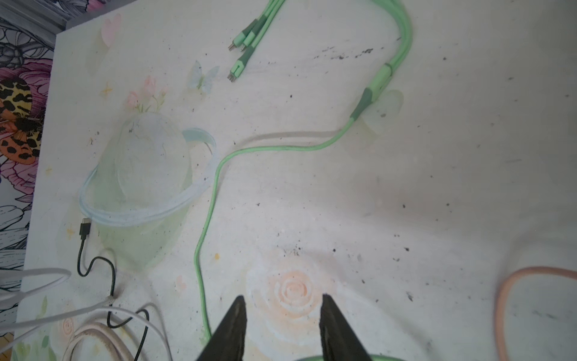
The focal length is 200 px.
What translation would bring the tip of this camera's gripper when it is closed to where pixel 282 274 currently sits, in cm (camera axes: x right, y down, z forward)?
(0.1, 1.9, 8.6)

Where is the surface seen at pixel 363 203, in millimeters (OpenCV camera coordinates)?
(63, 9, 159)

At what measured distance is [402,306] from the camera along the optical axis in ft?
0.473

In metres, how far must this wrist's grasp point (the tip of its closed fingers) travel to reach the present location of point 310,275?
0.082

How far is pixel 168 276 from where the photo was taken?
23.5 centimetres

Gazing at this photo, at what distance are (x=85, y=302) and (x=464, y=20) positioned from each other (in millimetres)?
519

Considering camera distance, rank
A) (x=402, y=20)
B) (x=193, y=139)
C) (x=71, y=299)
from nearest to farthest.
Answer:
(x=402, y=20) < (x=193, y=139) < (x=71, y=299)

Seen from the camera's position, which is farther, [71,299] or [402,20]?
[71,299]

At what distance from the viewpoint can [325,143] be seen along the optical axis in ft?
0.565

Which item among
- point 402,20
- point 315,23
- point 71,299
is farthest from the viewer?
point 71,299

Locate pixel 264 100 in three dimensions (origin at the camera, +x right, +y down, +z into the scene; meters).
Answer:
(-0.019, -0.084, 0.201)

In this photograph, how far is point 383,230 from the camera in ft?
0.499

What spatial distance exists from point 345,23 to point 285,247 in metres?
0.191

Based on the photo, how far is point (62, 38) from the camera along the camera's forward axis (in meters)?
0.383

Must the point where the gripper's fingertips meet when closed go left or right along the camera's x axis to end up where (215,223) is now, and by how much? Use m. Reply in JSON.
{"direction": "left", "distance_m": 0.070}

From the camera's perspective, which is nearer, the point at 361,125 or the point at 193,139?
the point at 361,125

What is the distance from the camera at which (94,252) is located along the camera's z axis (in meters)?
0.296

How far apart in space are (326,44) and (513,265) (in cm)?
20.2

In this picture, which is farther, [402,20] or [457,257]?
[402,20]

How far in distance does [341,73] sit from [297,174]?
3.51 inches

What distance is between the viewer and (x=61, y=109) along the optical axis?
0.366 metres

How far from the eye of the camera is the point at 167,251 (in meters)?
0.238

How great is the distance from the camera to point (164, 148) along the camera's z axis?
0.829 ft

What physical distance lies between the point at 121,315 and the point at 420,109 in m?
0.391

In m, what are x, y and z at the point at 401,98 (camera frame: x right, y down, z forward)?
(0.090, -0.065, 0.153)

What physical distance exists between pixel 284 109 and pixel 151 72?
0.696 feet

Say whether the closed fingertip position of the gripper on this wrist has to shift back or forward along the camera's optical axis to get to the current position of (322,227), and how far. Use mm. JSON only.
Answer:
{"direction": "forward", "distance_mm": 76}
